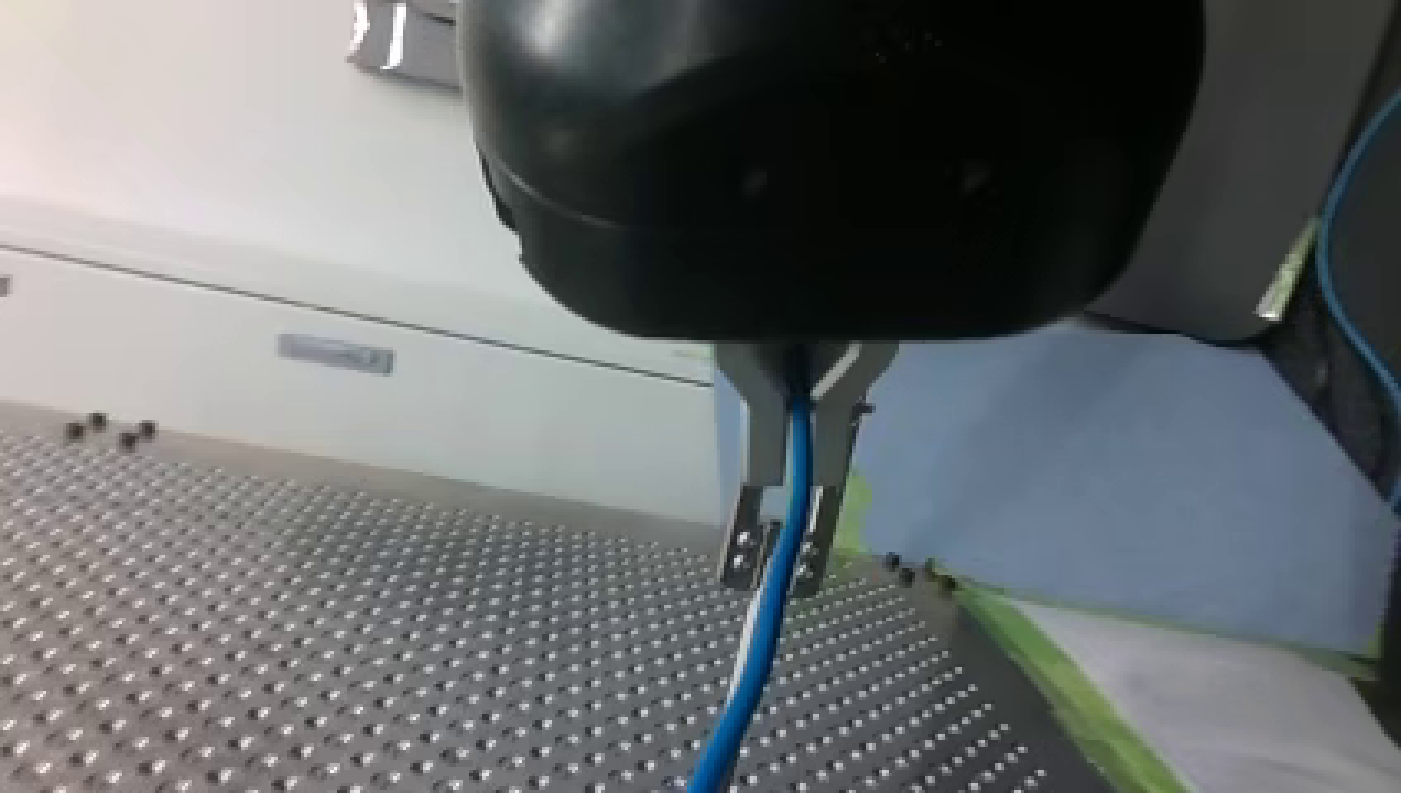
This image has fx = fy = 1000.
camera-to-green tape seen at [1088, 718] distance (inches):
20.6
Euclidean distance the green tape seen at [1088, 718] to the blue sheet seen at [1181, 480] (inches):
20.7
